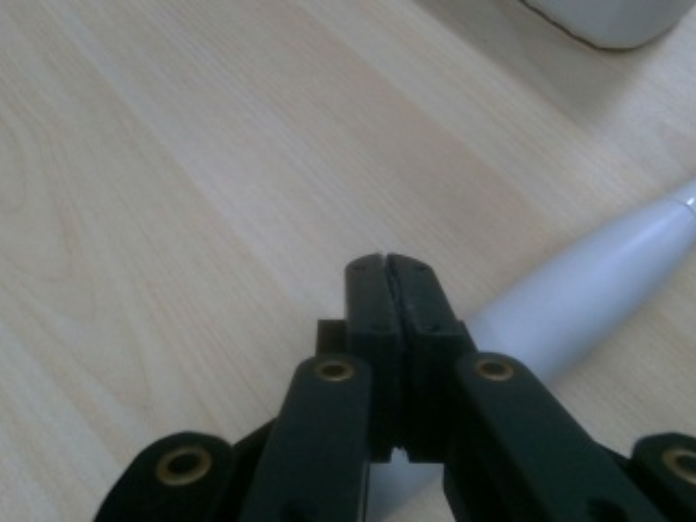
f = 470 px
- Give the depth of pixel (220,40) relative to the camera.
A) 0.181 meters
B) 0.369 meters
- A) 0.181 meters
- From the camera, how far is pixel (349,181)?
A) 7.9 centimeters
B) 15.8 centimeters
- B) 15.8 centimeters
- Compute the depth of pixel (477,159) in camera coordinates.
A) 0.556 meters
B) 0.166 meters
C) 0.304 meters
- B) 0.166 meters
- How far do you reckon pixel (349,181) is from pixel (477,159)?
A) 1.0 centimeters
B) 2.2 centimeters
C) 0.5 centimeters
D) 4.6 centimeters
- D) 4.6 centimeters
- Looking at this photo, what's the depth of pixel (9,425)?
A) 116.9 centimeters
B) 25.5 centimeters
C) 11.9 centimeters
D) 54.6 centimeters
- C) 11.9 centimeters
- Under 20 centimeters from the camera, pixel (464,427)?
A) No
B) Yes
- B) Yes
